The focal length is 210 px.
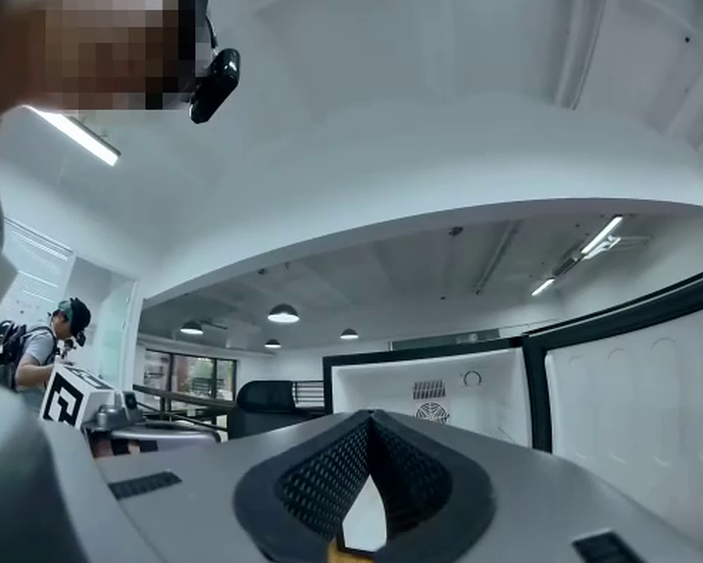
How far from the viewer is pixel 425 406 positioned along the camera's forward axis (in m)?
0.498

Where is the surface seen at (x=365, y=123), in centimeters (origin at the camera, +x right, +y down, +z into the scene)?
(11.2, -159.5, 195.8)

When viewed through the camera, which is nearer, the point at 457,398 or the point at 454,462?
the point at 454,462

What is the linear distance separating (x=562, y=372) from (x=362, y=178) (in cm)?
177.7

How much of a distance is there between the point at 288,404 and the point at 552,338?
3.777 feet

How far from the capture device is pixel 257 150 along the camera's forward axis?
7.893ft

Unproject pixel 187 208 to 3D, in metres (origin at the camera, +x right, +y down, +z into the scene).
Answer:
(-2.326, -1.078, 2.693)

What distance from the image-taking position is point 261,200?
205.6 centimetres

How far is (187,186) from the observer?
2709 millimetres

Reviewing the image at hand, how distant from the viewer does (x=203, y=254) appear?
213.2cm

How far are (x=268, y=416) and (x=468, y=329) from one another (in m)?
4.710

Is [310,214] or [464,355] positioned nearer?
[464,355]

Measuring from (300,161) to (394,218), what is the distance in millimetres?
1283

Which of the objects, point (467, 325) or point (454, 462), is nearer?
point (454, 462)

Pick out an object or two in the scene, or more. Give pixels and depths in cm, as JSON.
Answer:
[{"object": "open fridge", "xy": [428, 395], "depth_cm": 51.0}]

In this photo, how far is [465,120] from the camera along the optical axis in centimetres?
161.5

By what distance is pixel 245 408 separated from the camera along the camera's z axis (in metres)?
1.024

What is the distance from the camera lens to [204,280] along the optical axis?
2082 mm
